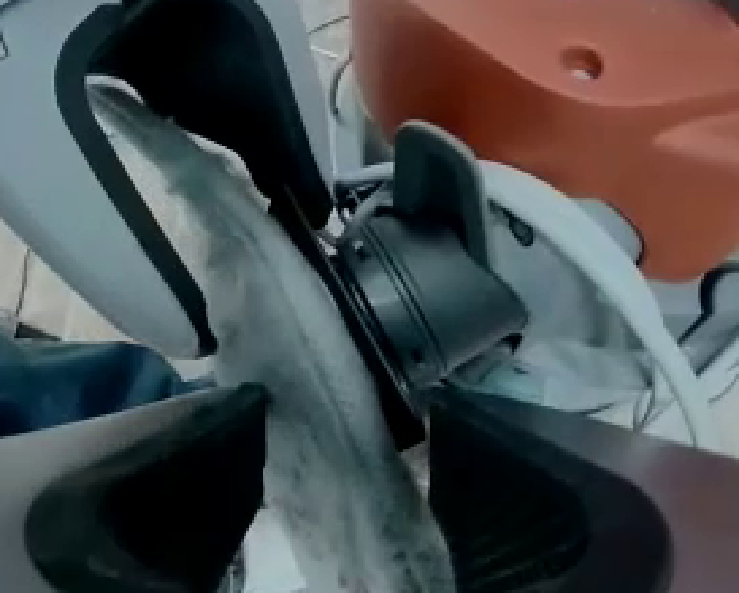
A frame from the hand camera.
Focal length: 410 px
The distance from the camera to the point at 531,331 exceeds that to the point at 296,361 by 4cm.
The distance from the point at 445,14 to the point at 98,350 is 42cm.
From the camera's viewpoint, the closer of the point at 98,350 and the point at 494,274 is the point at 494,274.
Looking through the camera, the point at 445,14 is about 10cm away.
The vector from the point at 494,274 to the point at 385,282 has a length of 3cm.
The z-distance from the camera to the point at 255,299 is 11cm.
